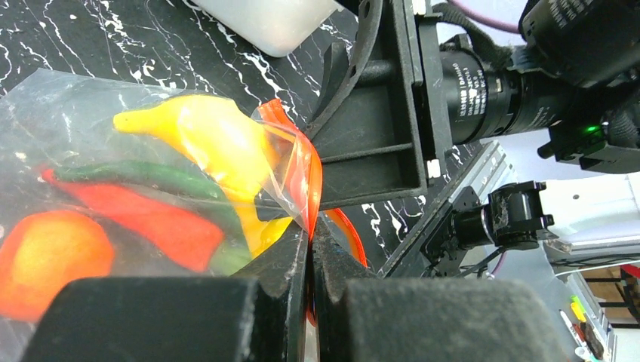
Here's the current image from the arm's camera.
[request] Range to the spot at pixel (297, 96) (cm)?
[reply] 43.6 cm
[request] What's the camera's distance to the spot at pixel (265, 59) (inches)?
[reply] 16.6 in
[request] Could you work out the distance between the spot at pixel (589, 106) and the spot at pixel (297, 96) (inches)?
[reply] 12.3 in
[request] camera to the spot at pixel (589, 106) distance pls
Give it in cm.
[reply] 19.7 cm
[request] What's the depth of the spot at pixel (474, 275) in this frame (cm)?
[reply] 53.4 cm
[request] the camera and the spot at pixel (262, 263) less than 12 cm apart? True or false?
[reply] true
